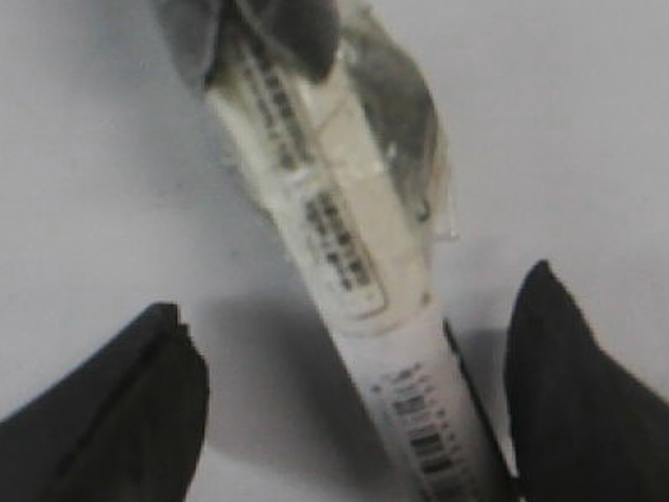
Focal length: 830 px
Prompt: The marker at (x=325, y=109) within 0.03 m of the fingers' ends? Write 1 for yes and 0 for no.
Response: 0

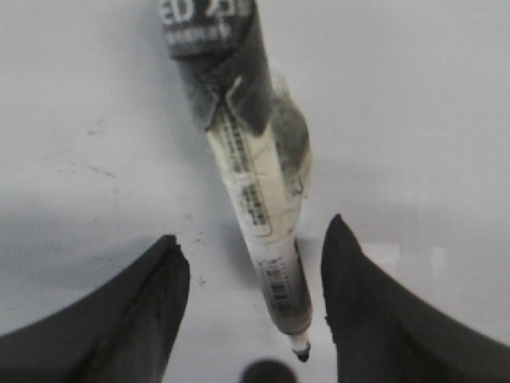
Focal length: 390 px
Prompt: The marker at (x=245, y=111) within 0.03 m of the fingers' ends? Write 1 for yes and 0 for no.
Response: 0

